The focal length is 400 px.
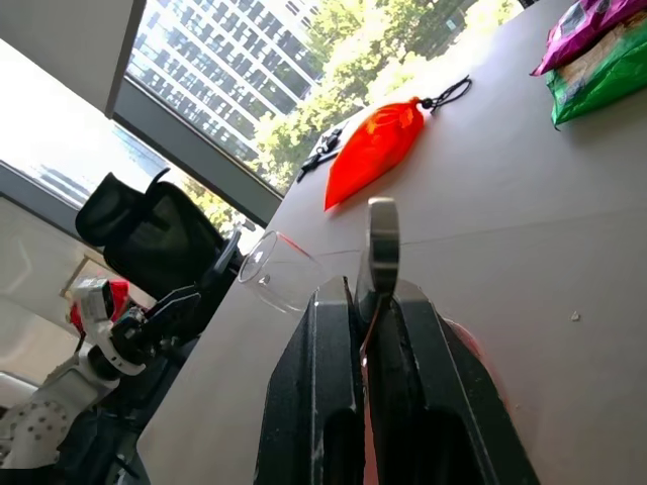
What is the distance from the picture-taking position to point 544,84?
41.7cm

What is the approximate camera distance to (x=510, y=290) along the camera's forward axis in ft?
1.009

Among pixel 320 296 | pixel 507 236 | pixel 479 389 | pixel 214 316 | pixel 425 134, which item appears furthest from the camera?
pixel 214 316

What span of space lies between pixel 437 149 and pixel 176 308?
386mm

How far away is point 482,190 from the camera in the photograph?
0.399m

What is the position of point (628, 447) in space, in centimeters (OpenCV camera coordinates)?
(15.2, 9.8, 19.9)

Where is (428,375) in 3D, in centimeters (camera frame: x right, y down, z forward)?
(1.6, 2.0, 6.2)

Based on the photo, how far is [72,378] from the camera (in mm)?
467

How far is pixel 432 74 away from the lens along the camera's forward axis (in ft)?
2.174

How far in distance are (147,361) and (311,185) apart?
1.556 feet

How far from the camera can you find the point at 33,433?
426 millimetres

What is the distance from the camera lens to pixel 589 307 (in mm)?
252

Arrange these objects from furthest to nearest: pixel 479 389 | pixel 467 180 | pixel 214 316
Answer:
pixel 214 316 > pixel 467 180 > pixel 479 389

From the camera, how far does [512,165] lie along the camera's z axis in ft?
1.270

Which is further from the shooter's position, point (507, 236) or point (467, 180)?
point (467, 180)

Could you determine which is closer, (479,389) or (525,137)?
(479,389)

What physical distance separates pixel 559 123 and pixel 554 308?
0.587 feet

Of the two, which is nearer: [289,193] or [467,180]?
[467,180]

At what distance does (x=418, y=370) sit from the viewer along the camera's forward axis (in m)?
0.062

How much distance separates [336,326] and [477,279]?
29.6 centimetres

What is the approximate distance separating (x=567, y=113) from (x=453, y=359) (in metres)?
0.364

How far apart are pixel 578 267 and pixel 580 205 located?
57 mm

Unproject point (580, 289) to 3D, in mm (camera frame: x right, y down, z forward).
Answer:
(171, 27, 264)
